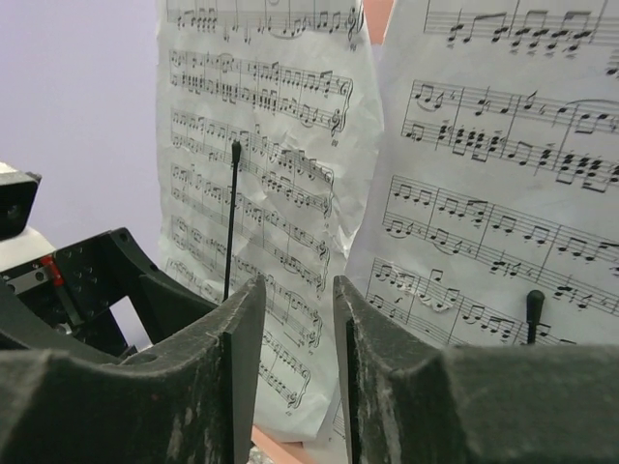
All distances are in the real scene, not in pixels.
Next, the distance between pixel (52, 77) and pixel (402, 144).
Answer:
About 72.7 cm, straight-line.
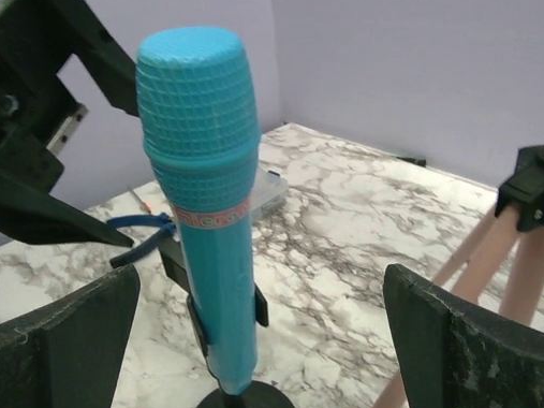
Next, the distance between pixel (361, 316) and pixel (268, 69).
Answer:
About 67.7 cm, straight-line.
